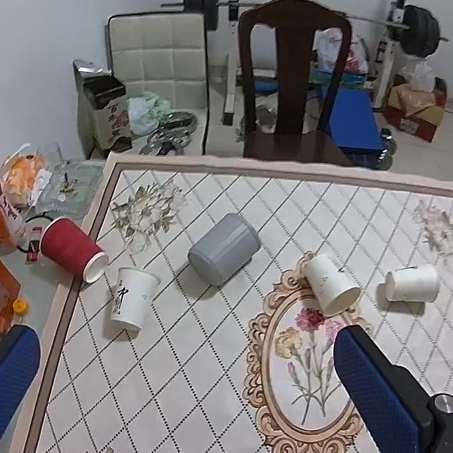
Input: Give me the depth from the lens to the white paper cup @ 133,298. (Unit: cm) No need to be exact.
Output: The camera is 54 cm from the white paper cup @ 133,298.
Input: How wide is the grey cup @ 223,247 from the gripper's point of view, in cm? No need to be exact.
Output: Maybe 8 cm.
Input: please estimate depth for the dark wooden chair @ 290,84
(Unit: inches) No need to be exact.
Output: 48 in from the camera.
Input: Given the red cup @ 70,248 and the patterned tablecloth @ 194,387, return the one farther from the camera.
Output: The red cup, by depth.
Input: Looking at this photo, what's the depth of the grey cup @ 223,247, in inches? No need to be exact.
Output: The grey cup @ 223,247 sits about 22 in away.
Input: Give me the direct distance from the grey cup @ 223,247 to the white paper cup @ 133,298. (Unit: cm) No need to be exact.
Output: They're about 16 cm apart.
